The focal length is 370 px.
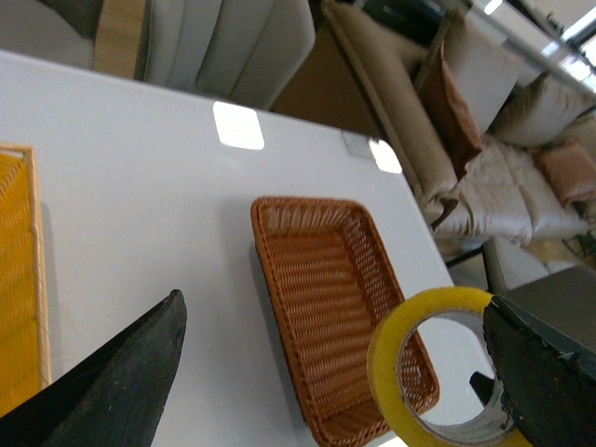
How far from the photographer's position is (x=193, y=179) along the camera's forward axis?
599 mm

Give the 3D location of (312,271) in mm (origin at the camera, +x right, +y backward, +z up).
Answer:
(24, -596, -70)

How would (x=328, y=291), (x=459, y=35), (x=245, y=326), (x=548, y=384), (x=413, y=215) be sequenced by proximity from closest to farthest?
(x=548, y=384), (x=245, y=326), (x=328, y=291), (x=413, y=215), (x=459, y=35)

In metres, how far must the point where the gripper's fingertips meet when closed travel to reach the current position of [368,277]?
0.532

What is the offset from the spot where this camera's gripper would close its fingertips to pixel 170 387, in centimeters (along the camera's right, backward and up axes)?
(-3.7, 1.8, -1.5)

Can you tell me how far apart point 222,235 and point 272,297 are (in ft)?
0.439

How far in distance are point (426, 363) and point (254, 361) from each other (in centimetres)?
25.6

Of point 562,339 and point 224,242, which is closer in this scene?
point 562,339

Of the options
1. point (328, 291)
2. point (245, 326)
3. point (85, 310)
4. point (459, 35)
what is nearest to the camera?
point (85, 310)

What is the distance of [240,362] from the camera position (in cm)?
47.3

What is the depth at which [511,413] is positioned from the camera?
8.4cm

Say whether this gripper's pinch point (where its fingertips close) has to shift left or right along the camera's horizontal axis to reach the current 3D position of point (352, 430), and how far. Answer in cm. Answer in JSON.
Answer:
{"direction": "right", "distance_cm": 5.6}

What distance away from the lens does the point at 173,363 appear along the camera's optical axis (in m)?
0.084

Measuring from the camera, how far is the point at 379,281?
605 millimetres

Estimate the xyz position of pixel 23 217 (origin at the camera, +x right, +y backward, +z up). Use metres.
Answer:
(-0.265, -0.357, 0.010)

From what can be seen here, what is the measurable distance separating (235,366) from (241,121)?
1.705 feet

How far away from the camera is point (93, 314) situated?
0.416m

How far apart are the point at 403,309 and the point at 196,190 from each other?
1.562 feet

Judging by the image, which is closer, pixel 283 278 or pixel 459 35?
pixel 283 278

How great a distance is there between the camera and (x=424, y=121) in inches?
50.39

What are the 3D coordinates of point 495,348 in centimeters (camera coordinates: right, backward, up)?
(4.8, -8.9, -2.9)

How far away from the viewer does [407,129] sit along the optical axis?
4.163 ft

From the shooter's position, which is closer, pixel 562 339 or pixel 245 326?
pixel 562 339

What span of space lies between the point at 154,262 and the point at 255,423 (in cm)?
24.0

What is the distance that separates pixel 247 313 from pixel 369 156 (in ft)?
1.920

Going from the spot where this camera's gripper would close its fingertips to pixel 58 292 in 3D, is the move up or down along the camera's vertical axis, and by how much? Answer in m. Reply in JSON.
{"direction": "down", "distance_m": 0.051}

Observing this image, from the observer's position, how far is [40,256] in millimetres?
338
